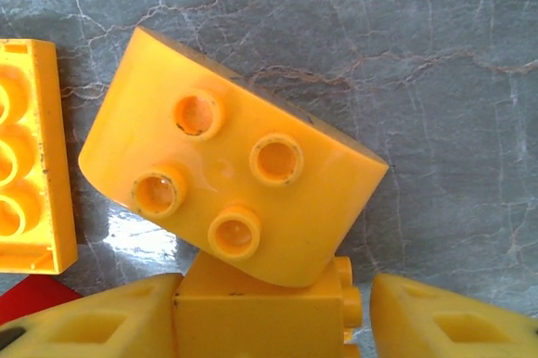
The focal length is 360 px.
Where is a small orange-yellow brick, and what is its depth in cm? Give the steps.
Pixel: (256, 326)
Edge pixels: (173, 316), (361, 316)
Apparent size = 361 - 173 = 188 px
Physical size ≈ 4.2 cm
Distance = focal length × physical size / apparent size = 360 × 4.2 / 188 = 8.0 cm
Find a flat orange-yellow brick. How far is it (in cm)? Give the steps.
Pixel: (15, 166)
Edge pixels: (26, 39), (26, 273)
Apparent size = 273 - 39 = 234 px
Physical size ≈ 6.4 cm
Distance = focal length × physical size / apparent size = 360 × 6.4 / 234 = 9.8 cm
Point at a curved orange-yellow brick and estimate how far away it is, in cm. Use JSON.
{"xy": [229, 181], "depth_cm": 6.7}
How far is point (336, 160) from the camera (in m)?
0.067
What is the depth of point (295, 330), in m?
0.078
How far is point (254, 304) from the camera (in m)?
0.078
